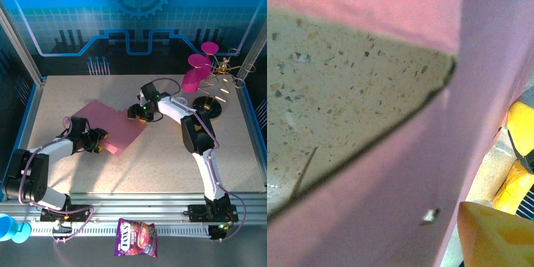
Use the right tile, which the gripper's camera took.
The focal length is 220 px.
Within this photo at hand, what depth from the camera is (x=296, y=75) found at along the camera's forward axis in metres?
0.08

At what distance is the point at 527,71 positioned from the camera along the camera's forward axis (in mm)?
239

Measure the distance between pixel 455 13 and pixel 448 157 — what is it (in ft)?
0.42

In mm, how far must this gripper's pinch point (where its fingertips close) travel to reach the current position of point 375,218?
88

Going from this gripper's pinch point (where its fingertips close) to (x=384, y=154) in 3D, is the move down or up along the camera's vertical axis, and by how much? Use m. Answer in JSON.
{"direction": "up", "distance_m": 0.020}

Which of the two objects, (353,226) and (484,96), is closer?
(353,226)

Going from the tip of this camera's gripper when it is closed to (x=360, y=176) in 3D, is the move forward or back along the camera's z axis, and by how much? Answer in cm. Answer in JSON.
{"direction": "forward", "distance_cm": 4.1}

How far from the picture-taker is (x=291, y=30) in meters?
0.07

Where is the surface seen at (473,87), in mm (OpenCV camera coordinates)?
(59, -37, 175)

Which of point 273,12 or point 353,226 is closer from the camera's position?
point 273,12

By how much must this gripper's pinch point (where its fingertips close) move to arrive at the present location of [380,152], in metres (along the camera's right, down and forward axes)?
(-0.014, -0.022, 0.043)

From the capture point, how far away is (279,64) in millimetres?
75

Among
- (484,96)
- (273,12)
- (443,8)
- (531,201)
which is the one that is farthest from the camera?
(531,201)

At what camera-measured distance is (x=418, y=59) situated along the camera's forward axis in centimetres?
11.8

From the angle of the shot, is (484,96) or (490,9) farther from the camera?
(484,96)

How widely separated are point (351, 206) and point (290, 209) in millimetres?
41

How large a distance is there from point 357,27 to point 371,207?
0.398ft

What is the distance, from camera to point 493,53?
16.9 cm

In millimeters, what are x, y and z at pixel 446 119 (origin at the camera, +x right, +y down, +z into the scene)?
(37, -11, 171)

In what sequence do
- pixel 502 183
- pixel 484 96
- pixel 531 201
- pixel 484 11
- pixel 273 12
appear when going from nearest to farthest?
pixel 273 12 → pixel 484 11 → pixel 484 96 → pixel 502 183 → pixel 531 201

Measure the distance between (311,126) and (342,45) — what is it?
0.04m

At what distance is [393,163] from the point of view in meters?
0.15

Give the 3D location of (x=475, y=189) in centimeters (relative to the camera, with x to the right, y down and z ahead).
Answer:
(11.8, 8.9, 34.1)

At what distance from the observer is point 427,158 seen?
0.593 feet

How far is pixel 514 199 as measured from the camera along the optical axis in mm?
393

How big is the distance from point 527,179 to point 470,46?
33.3cm

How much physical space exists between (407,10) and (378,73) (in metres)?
0.03
